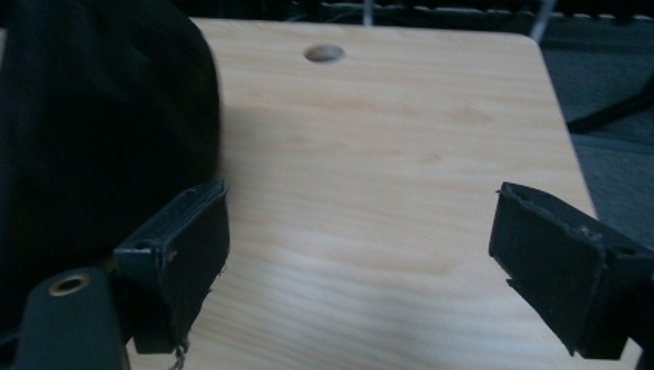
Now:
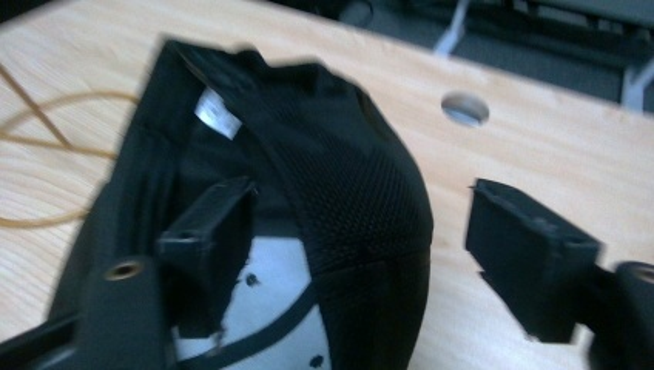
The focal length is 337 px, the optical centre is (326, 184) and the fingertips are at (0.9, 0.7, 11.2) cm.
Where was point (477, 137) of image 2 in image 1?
[333, 70]
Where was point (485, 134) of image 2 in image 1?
[340, 67]
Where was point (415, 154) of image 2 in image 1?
[279, 89]
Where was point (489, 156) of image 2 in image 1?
[343, 79]
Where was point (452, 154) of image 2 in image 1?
[312, 83]
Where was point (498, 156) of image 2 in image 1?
[351, 78]
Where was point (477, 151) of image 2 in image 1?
[333, 78]
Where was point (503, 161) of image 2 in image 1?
[354, 80]
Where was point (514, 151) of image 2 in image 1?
[364, 73]
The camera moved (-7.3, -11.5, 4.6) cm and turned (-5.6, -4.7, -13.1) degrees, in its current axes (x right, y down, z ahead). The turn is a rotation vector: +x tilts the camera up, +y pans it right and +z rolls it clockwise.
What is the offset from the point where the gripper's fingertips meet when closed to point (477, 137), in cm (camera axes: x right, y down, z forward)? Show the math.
Match in image 1: (333, 70)
Lens distortion: small
With the camera's turn undone = (333, 70) rotated by (5.6, 4.7, 13.1) degrees = (392, 39)
Disparity in y = 39 - 137 = -98 px
Pixels from centre = 39 - 184 = -145 px
Depth = (focal length * move down - pixels from centre * move ahead) / disparity = (337 * (-11.5) - (-145) * 4.6) / (-98) = (-3875.5 - (-667)) / (-98) = -3208.5 / (-98) = 32.7 cm
Right of the camera = (x - centre x) * depth / focal length = (477 - 326) * 32.7 / 337 = 14.7 cm
Down from the camera = (y - centre y) * depth / focal length = (137 - 184) * 32.7 / 337 = -4.6 cm
Offset = (right, down, depth) - fingertips = (14.7, -4.6, 32.7) - (0.9, 0.7, 11.2) = (13.8, -5.3, 21.5) cm
If I closed now, would that point be between the fingertips? no
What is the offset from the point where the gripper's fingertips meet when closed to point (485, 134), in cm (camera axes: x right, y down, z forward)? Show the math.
Match in image 1: (340, 67)
Lens distortion: small
With the camera's turn undone = (340, 67) rotated by (5.6, 4.7, 13.1) degrees = (400, 37)
Disparity in y = 37 - 134 = -97 px
Pixels from centre = 37 - 184 = -147 px
Depth = (focal length * move down - pixels from centre * move ahead) / disparity = (337 * (-11.5) - (-147) * 4.6) / (-97) = (-3875.5 - (-676.2)) / (-97) = -3199.3 / (-97) = 33.0 cm
Right of the camera = (x - centre x) * depth / focal length = (485 - 326) * 33.0 / 337 = 15.6 cm
Down from the camera = (y - centre y) * depth / focal length = (134 - 184) * 33.0 / 337 = -4.9 cm
Offset = (right, down, depth) - fingertips = (15.6, -4.9, 33.0) - (0.9, 0.7, 11.2) = (14.7, -5.6, 21.8) cm
If I closed now, would that point be between the fingertips? no
